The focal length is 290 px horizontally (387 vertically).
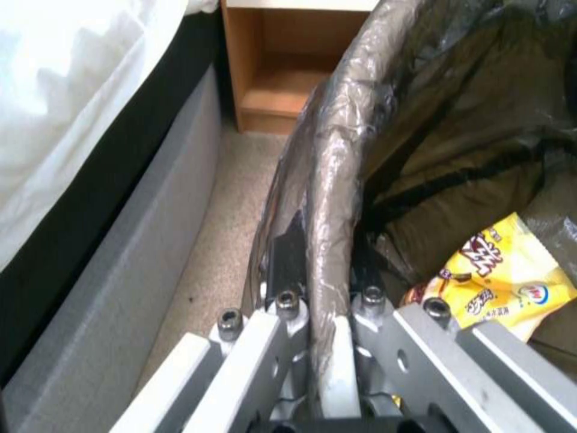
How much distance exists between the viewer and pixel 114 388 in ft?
1.54

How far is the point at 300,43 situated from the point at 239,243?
0.64m

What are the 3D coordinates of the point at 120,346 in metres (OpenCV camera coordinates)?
(-0.272, 0.155, 0.474)

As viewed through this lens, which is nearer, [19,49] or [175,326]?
[19,49]

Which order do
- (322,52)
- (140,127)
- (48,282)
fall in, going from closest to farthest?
(48,282) → (140,127) → (322,52)

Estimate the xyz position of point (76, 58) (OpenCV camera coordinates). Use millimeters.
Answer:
(-234, -134, 322)

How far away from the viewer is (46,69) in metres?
0.29

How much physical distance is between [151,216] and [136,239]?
0.149 ft

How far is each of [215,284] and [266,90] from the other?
0.51 metres

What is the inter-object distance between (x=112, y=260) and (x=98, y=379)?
13.4 centimetres

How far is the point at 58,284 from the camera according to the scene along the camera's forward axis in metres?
0.39

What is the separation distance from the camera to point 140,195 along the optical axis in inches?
20.41

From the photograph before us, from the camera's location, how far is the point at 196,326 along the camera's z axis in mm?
589

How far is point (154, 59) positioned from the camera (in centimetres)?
43.1

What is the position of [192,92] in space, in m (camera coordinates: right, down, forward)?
(-0.226, -0.225, 0.696)

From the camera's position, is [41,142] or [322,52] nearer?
[41,142]

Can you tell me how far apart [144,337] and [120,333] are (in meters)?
0.07

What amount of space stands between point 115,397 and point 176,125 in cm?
39.8

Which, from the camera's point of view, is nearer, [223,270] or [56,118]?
[56,118]

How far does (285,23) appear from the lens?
101.2 centimetres

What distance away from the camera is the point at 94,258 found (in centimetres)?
44.2

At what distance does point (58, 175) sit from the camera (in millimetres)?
332

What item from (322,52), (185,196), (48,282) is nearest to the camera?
(48,282)
